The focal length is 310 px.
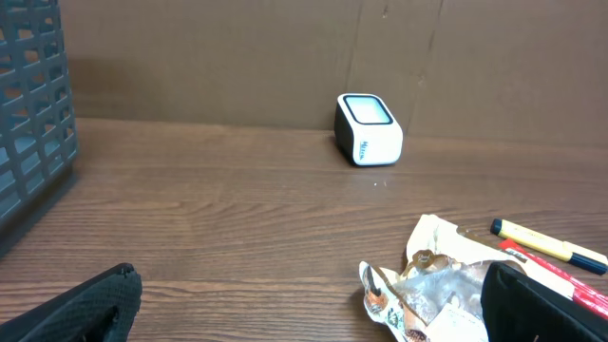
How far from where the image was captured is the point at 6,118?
0.257m

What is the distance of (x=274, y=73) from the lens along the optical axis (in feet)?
1.886

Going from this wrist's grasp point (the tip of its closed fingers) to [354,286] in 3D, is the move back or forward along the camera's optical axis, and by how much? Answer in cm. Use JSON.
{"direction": "forward", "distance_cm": 20.5}

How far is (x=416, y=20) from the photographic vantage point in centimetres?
54.7

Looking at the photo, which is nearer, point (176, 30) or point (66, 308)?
point (66, 308)

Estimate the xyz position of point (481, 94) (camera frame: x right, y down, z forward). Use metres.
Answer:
(0.358, -0.159, 0.627)

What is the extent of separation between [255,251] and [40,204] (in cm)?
23.7

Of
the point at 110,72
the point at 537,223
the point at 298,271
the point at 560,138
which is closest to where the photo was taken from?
the point at 298,271

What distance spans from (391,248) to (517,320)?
29.1cm

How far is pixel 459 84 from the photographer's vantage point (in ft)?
2.009

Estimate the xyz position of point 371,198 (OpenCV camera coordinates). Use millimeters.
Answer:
(93, 36, 436)

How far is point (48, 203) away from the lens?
0.346 meters

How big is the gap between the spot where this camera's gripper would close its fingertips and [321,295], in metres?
0.209

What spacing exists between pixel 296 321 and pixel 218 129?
16.21 inches

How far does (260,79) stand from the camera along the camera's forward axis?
0.578 meters

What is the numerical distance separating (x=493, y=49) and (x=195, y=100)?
578 millimetres

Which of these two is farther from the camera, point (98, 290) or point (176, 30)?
point (176, 30)

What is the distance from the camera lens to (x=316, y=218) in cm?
38.3

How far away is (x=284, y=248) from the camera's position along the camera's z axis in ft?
1.096

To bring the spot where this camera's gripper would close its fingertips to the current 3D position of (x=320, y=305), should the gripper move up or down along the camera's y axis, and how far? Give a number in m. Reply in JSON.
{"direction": "down", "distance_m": 0.086}

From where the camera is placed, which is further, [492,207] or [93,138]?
[93,138]

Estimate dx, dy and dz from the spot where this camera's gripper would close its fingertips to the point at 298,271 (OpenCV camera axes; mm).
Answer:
(-6, 66, 215)

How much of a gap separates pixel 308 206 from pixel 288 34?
1.054 ft

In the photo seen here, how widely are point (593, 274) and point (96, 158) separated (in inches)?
25.91

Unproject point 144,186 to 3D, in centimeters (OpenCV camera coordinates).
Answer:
(-21.2, 1.9, 40.3)

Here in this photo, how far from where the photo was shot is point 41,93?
0.299m

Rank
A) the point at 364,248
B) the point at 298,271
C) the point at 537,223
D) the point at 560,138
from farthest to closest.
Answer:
the point at 560,138, the point at 537,223, the point at 364,248, the point at 298,271
